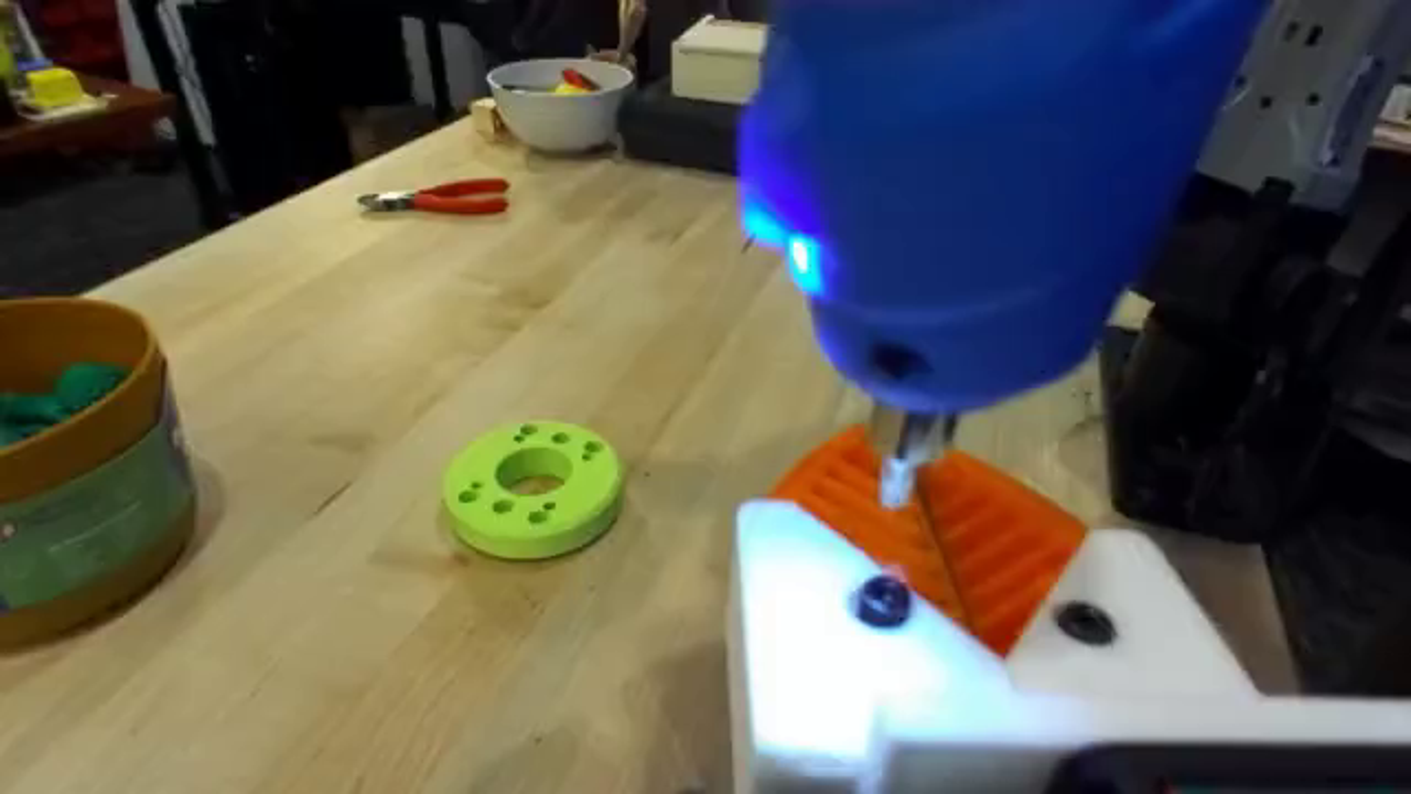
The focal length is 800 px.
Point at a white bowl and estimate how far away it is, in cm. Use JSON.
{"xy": [558, 100], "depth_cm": 78.5}
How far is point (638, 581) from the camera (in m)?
0.37
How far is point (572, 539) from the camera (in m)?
0.38
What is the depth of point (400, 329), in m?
0.55
